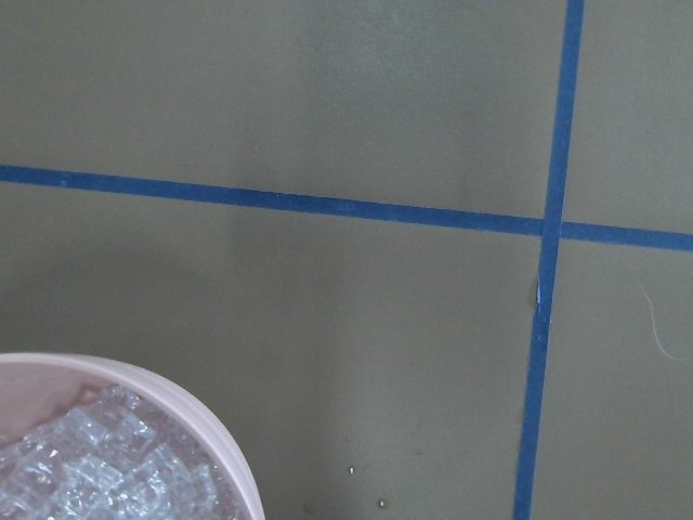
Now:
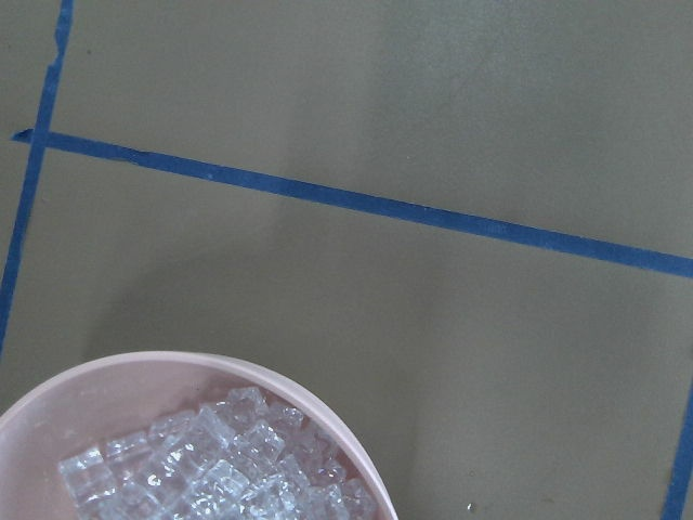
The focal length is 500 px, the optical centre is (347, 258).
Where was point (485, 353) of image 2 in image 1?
[347, 324]
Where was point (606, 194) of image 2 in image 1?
[440, 165]
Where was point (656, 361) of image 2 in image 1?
[499, 312]
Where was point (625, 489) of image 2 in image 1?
[485, 433]
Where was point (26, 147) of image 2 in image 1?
out of view
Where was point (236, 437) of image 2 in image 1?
[108, 433]
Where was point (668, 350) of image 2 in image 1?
[508, 301]
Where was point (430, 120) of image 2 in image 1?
[273, 111]
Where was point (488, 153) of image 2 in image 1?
[331, 137]
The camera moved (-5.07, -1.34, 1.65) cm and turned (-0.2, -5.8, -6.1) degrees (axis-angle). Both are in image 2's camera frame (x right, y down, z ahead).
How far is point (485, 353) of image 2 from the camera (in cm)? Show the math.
In image 1: (347, 324)
Lens distortion: small
With the camera's turn undone = (347, 324) rotated by (0.2, 5.8, 6.1) degrees = (391, 325)
Disparity in x = 391 - 485 = -94 px
Pixels from centre = 391 - 347 = 44 px
Depth = (focal length * move right - pixels from centre * move ahead) / disparity = (500 * (-5.07) - 44 * 1.65) / (-94) = (-2535 - 72.6) / (-94) = -2607.6 / (-94) = 27.7 cm
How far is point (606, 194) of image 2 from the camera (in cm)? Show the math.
In image 1: (440, 165)
Lens distortion: small
With the camera's turn undone = (440, 165) rotated by (0.2, 5.8, 6.1) degrees = (503, 174)
Disparity in x = 503 - 606 = -103 px
Pixels from centre = 503 - 347 = 156 px
Depth = (focal length * move right - pixels from centre * move ahead) / disparity = (500 * (-5.07) - 156 * 1.65) / (-103) = (-2535 - 257.4) / (-103) = -2792.4 / (-103) = 27.1 cm
